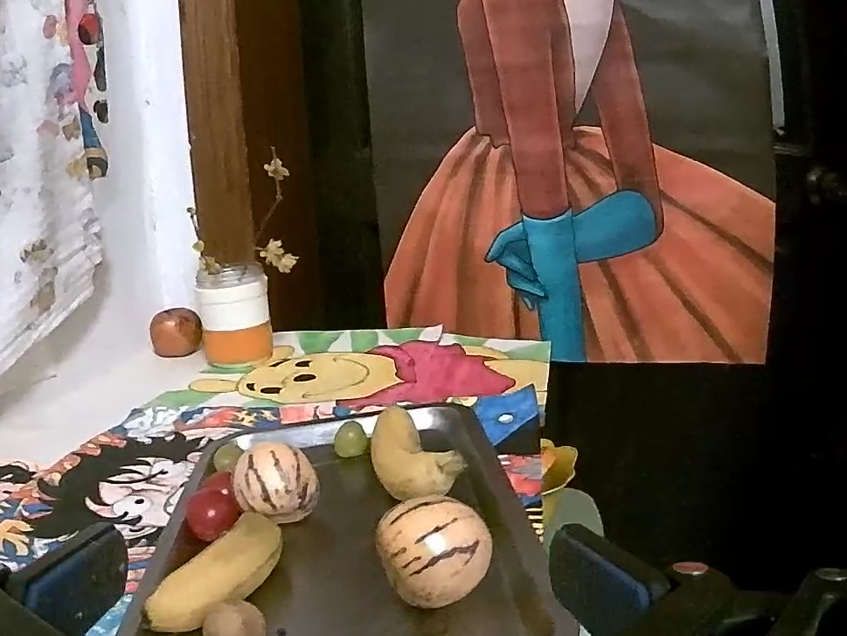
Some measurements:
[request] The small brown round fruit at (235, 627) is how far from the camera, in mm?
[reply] 268 mm or so.
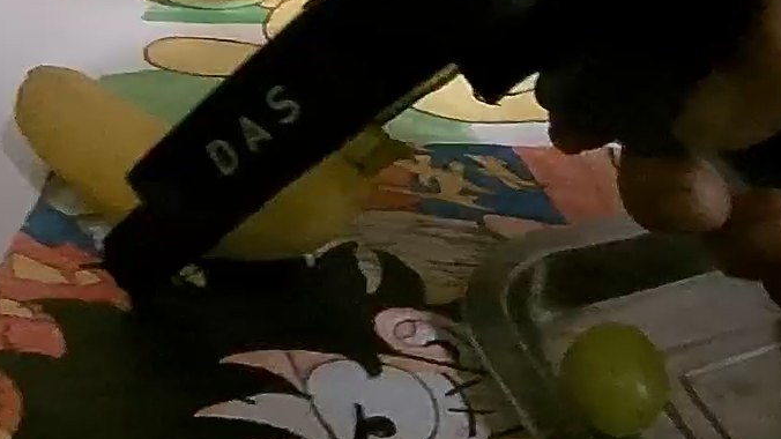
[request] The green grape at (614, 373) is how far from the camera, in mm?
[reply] 191 mm or so.
